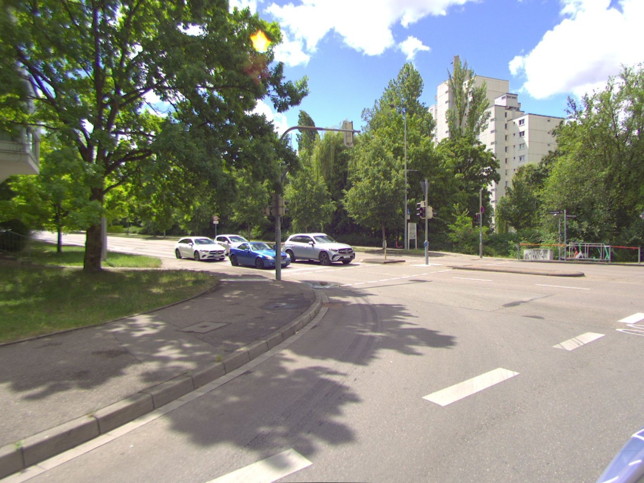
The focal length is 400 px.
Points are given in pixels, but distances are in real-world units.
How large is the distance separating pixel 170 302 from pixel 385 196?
84.4 feet

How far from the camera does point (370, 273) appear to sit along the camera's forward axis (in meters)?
16.5

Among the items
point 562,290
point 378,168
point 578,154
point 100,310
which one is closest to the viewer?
point 100,310

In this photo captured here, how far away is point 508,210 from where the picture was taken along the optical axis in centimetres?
4603

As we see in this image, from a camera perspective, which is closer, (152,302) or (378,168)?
(152,302)

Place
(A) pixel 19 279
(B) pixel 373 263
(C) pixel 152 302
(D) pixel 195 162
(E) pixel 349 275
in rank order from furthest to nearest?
(B) pixel 373 263 → (E) pixel 349 275 → (A) pixel 19 279 → (D) pixel 195 162 → (C) pixel 152 302

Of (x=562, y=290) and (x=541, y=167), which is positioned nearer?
(x=562, y=290)

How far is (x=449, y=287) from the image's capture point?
1207 cm

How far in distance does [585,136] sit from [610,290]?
28.7m

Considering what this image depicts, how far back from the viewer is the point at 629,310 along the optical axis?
332 inches

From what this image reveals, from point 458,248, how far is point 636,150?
1689 cm

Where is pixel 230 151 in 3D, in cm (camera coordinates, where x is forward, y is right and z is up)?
(1155, -265, 250)

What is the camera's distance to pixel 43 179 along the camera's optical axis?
746cm

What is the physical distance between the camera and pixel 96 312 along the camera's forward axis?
699 cm

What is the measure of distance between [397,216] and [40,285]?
24597 millimetres

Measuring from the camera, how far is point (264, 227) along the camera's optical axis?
51.7 metres

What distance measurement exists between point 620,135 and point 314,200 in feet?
85.7

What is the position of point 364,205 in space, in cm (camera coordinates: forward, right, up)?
(3103, 327, 273)

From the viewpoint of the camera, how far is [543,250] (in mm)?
33200

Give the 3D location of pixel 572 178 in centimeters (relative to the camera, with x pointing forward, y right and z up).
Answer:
(3414, 2154, 522)

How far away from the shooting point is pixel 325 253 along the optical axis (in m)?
21.0

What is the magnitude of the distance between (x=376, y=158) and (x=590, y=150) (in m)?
22.8

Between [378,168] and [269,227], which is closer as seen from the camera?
[378,168]
